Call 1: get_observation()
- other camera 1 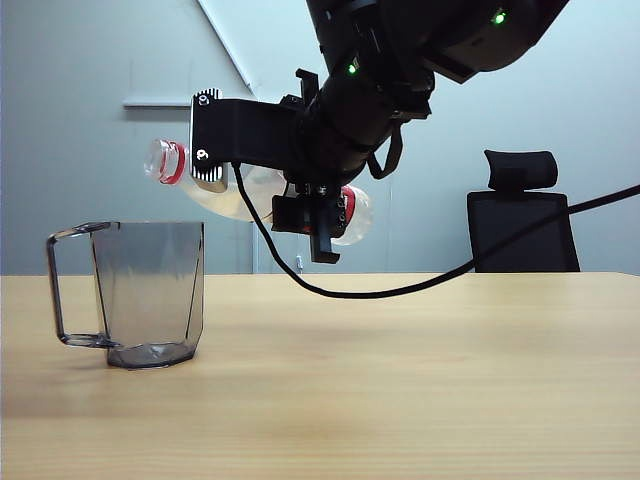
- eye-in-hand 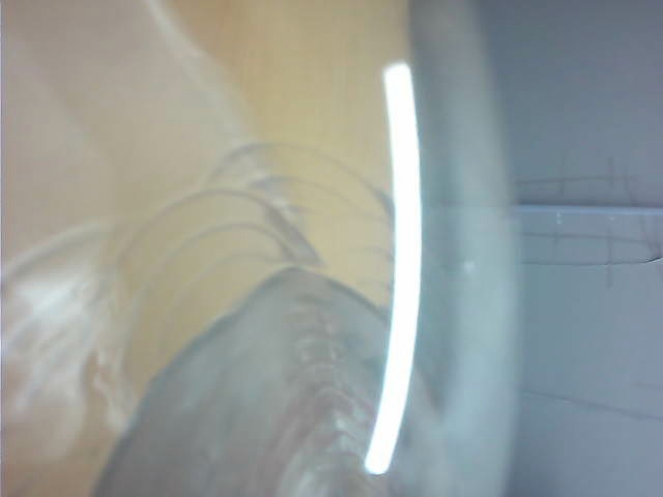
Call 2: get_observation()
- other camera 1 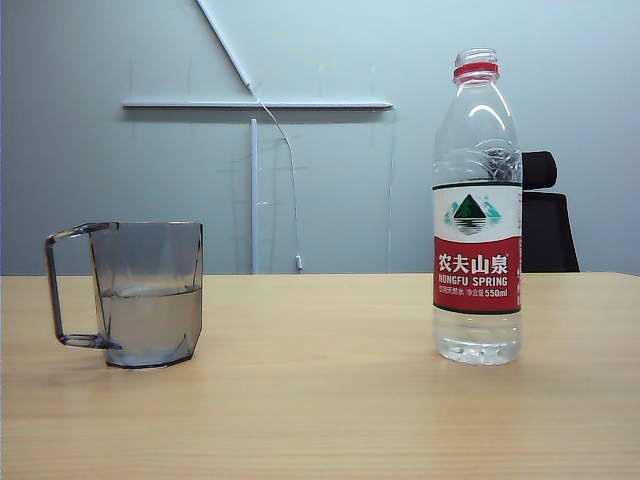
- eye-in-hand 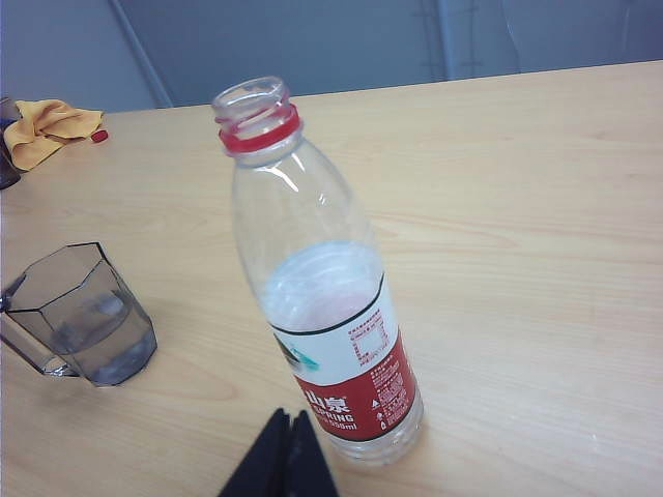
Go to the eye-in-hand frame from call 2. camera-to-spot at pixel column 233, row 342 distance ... 40.1 centimeters.
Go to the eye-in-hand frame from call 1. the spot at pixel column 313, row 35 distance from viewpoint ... 35.2 centimeters.
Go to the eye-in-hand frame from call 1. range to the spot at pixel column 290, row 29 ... 32.1 centimeters.
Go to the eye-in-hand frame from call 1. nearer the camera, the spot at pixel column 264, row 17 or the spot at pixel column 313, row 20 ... The spot at pixel column 264, row 17.
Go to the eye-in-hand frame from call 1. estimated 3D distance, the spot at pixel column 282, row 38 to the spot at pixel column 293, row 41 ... 1.5 centimeters.
